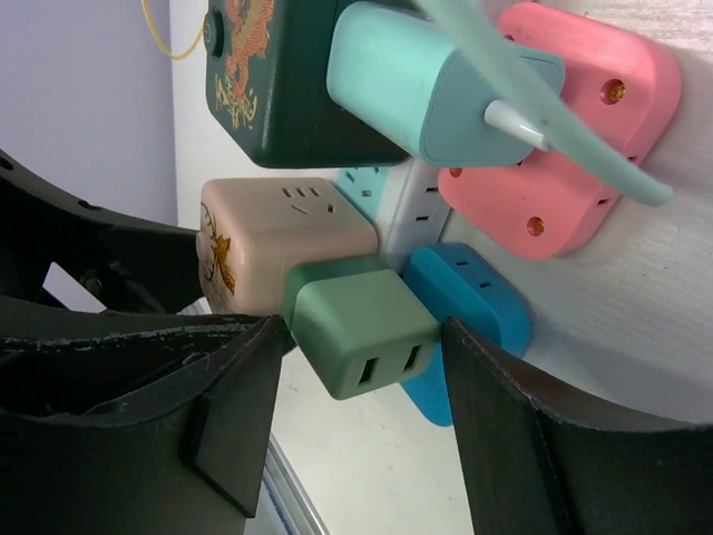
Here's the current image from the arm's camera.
Suppose the pink adapter at (582, 91) got nudged directly away from the blue adapter at (468, 300). Would it move to the left or right in the image?
Answer: Right
To crop the pink adapter at (582, 91) out of this picture while leaving the blue adapter at (468, 300) in, which edge, left or right, should the crop come from?
Answer: Right
If you crop this photo a little at a time from the bottom edge, which of the pink adapter at (582, 91) or the blue adapter at (468, 300) gets cut off first?
Answer: The blue adapter
